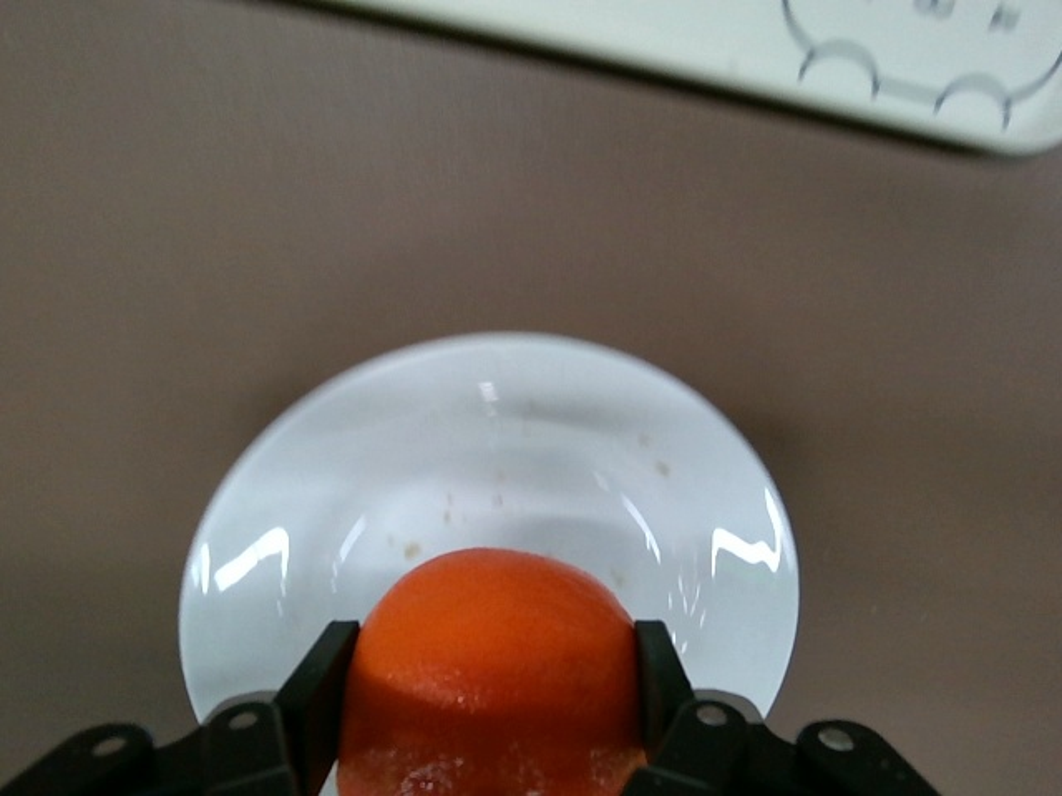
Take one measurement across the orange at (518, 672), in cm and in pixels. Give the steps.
Actual size ≈ 6.1 cm
Opposite edges: (349, 672), (638, 672)
Apparent size = 638 − 349 = 289 px
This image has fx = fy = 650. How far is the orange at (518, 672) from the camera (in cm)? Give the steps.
Depth = focal length × actual size / apparent size = 650 × 6.1 / 289 = 13.7 cm
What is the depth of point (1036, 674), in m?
0.316
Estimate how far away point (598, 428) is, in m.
0.242
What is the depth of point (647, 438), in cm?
23.5
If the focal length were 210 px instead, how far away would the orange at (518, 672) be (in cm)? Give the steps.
Depth = focal length × actual size / apparent size = 210 × 6.1 / 289 = 4.4 cm
